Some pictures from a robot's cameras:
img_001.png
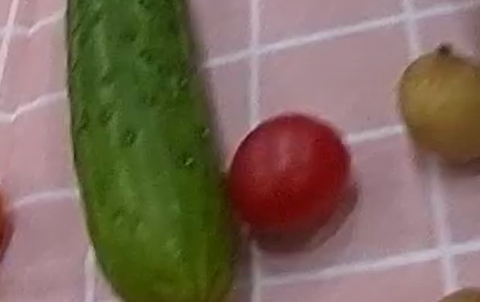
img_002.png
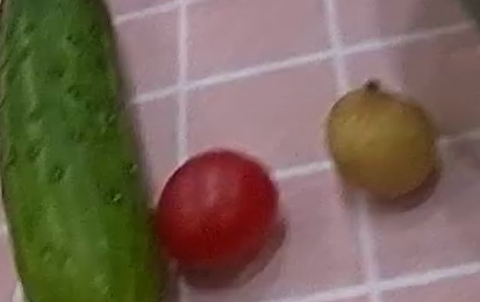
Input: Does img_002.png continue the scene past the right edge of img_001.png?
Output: yes
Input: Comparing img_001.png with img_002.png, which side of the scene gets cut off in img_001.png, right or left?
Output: right
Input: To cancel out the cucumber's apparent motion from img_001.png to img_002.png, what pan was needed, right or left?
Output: left
